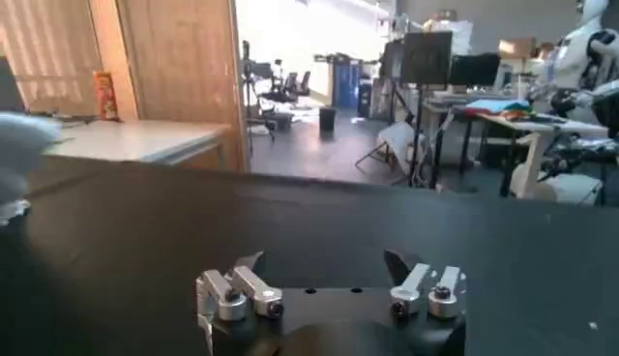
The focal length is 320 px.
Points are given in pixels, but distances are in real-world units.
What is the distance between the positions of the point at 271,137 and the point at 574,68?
375.5cm

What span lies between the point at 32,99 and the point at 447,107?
2.625 meters

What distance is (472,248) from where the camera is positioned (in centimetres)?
44.8

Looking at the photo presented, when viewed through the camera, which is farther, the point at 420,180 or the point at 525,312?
the point at 420,180

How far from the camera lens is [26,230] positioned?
47.2 cm

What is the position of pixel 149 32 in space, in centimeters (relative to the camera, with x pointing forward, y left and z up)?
(145.5, 76.0, 69.8)

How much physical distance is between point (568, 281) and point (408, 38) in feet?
7.208

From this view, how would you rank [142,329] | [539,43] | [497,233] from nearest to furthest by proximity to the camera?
[142,329] < [497,233] < [539,43]

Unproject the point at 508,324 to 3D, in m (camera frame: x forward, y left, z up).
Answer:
(0.316, -0.199, -0.144)

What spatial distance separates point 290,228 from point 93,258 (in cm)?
26.6

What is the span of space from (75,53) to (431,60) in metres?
2.176

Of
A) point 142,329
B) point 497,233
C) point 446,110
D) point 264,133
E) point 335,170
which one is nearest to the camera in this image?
point 142,329

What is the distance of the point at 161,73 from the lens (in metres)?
1.521

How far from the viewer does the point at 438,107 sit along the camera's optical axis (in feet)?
7.853

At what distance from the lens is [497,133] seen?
3.863m

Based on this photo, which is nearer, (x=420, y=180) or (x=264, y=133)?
(x=420, y=180)

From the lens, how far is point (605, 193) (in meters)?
2.707

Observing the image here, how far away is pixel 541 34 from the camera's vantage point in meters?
7.170

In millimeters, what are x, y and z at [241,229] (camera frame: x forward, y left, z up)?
(484, 109, -73)

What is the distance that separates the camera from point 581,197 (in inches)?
97.68

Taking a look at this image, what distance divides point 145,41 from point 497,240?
1641 millimetres

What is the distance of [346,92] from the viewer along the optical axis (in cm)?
679.0
